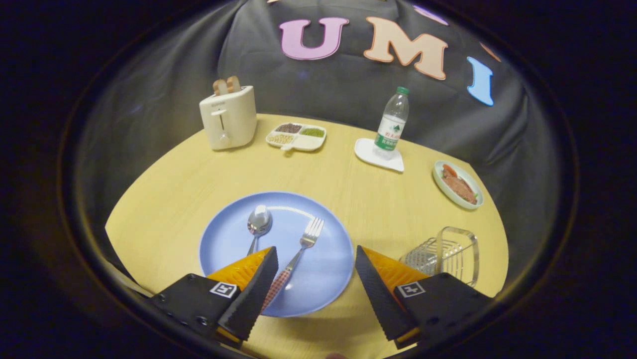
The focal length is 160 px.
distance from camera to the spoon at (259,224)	0.223 m.
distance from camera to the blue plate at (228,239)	0.200 m.
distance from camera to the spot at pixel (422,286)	0.060 m.
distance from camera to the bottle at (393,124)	0.347 m.
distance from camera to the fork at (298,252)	0.204 m.
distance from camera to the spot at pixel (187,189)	0.273 m.
